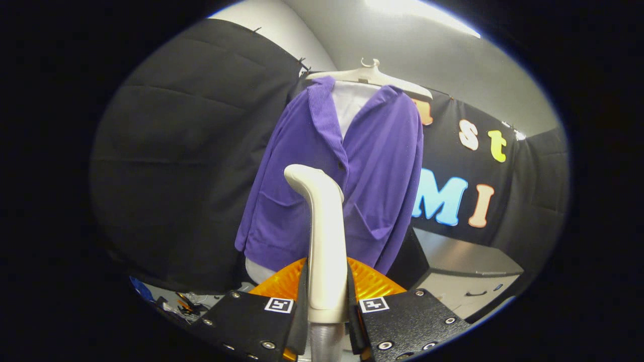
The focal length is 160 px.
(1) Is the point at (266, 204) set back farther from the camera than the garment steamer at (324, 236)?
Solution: yes
